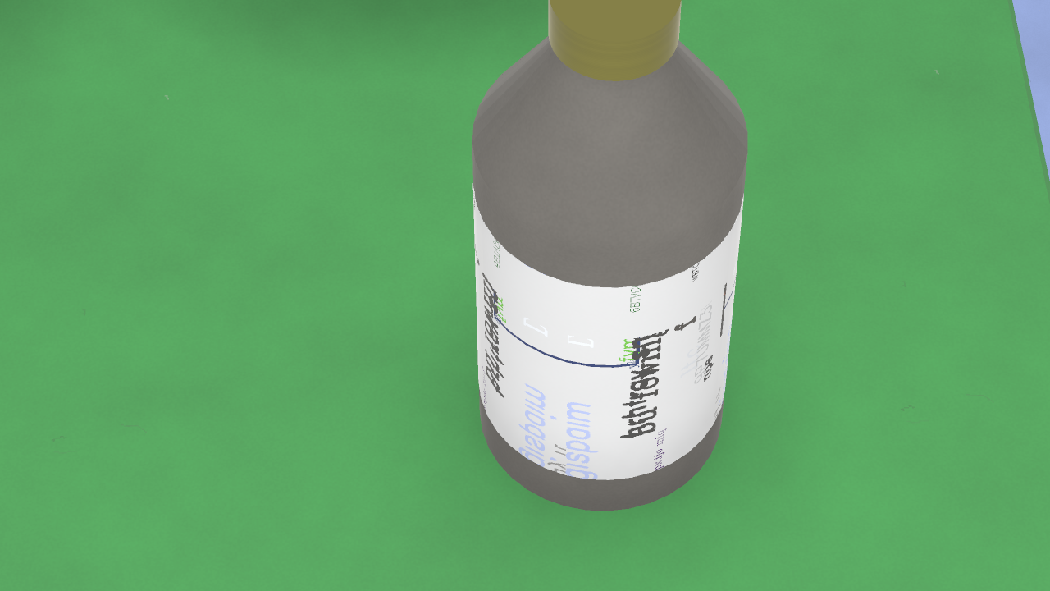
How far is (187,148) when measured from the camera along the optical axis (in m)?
0.793

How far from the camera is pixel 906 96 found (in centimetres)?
80.4

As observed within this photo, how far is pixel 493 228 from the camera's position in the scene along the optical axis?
0.645 m

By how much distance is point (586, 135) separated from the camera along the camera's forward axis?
61.7cm

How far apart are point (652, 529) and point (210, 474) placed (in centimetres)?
11.9

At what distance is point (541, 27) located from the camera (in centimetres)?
82.2

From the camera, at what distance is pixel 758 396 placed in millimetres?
738

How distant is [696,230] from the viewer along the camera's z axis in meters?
0.632

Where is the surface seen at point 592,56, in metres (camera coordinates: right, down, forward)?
(0.015, -0.053, 0.602)

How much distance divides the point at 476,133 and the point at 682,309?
0.066 m

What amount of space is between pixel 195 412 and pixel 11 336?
0.195ft

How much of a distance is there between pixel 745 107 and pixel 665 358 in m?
0.156

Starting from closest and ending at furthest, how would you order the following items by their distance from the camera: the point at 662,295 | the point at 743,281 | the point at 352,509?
the point at 662,295 < the point at 352,509 < the point at 743,281

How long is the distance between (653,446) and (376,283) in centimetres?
10.9

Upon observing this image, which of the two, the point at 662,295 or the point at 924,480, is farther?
the point at 924,480

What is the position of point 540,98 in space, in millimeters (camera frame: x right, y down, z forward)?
(4, -46, 622)

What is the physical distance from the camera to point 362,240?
0.771 m

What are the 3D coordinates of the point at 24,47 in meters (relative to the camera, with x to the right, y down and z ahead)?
(-0.152, -0.075, 0.817)

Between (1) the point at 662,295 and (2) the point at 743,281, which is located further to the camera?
(2) the point at 743,281

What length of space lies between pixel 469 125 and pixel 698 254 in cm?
17.3

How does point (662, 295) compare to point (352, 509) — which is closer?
point (662, 295)

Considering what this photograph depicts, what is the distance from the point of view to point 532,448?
70.2cm

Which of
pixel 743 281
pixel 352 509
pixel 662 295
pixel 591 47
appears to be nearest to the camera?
pixel 591 47
